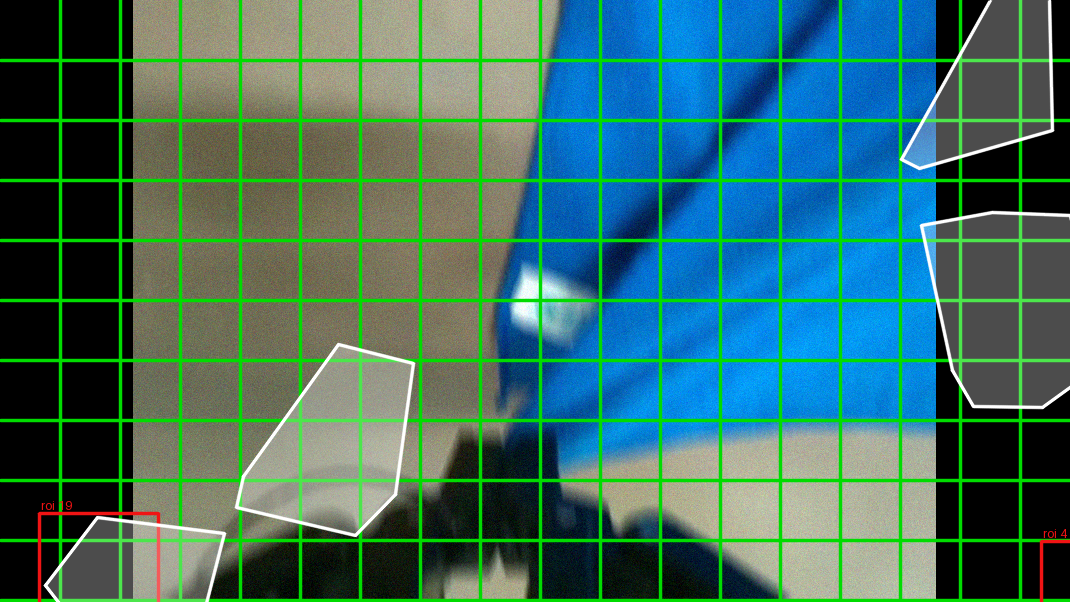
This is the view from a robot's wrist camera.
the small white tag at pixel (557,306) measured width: 2.2 cm
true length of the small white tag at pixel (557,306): 3.1 cm
